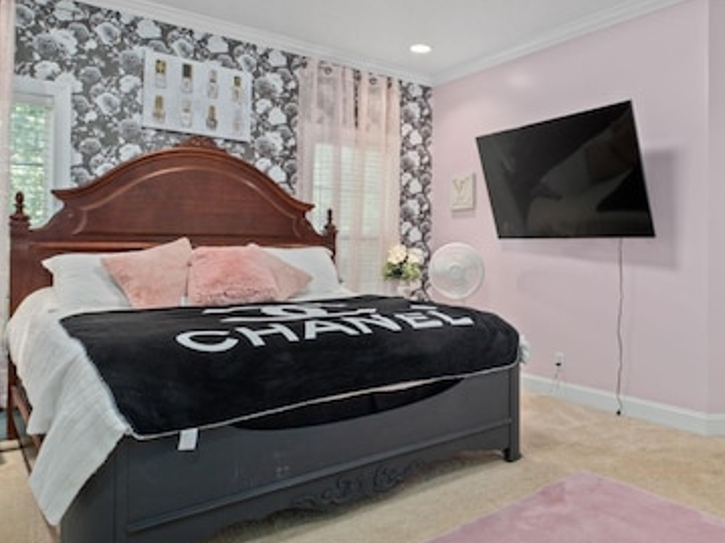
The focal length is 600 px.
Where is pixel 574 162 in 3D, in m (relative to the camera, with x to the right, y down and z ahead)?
(1.43, -0.73, 3.85)

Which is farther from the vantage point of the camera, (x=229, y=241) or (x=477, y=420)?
(x=229, y=241)

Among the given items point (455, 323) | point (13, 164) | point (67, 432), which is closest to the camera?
point (67, 432)

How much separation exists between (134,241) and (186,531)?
2363mm

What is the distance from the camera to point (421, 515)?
2471 millimetres

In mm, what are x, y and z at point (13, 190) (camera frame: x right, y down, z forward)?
(-2021, -482, 3901)

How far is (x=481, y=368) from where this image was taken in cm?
284

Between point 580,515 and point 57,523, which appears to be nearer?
point 57,523

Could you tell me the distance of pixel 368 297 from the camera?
3750 millimetres

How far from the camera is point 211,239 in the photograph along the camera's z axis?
14.1 ft

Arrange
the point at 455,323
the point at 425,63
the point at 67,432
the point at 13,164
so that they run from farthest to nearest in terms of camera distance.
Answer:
the point at 425,63
the point at 13,164
the point at 455,323
the point at 67,432

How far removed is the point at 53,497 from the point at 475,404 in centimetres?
173

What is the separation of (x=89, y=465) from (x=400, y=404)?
1.21 meters

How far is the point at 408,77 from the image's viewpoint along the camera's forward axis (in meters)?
5.38

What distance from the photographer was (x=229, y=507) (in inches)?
87.1

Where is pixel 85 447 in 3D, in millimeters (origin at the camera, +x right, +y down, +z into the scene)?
(-803, 521, 1944)

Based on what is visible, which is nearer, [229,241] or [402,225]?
[229,241]

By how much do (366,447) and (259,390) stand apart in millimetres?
582

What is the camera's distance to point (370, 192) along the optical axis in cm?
517

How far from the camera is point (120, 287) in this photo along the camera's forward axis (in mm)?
3550

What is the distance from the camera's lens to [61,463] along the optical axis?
196 centimetres

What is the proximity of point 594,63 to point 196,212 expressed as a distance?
2.94 metres

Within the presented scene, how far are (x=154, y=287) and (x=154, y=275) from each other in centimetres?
8
